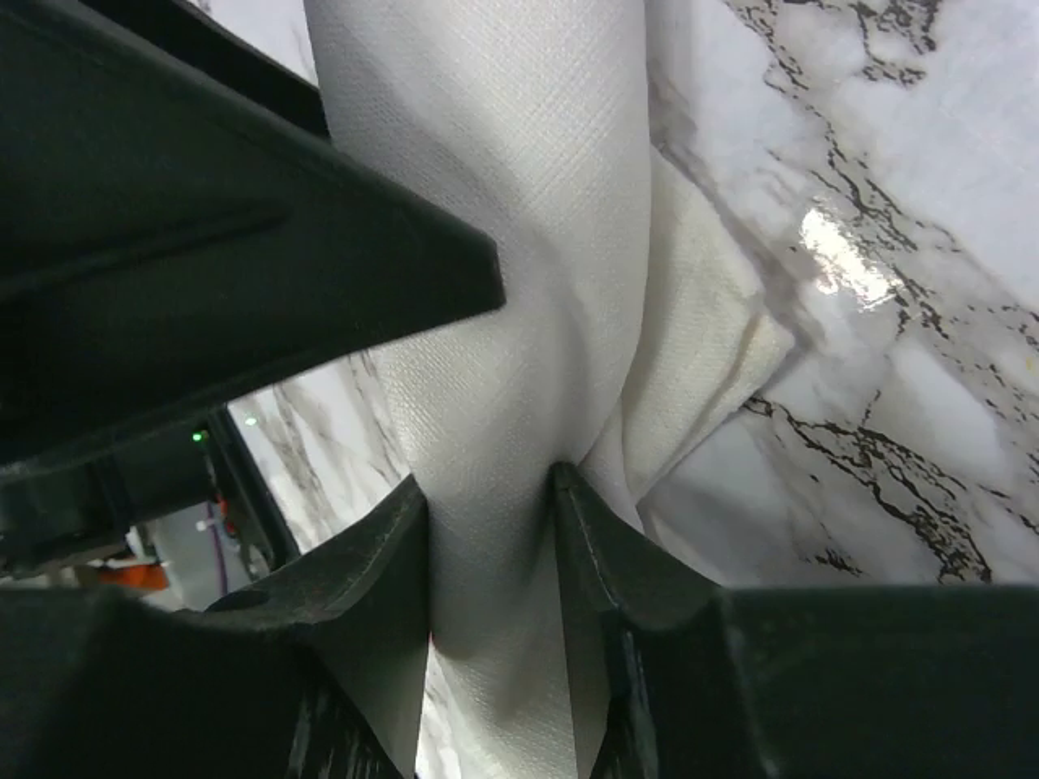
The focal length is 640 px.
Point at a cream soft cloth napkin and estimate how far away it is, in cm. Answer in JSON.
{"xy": [499, 106], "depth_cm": 10.8}
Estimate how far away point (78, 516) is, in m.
0.354
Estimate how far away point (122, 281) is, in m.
0.085
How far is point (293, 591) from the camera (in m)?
0.076
